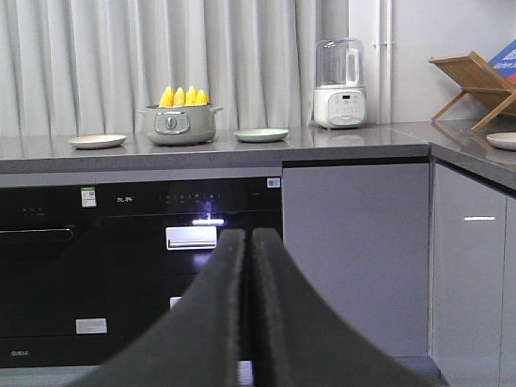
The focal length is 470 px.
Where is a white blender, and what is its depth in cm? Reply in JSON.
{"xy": [340, 98], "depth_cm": 177.3}
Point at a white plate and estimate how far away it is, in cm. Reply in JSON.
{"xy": [92, 142], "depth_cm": 159.1}
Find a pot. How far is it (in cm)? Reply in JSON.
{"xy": [171, 126], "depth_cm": 155.0}
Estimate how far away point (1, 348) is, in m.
1.575
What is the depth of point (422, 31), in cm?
187.4
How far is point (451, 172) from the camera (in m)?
1.266
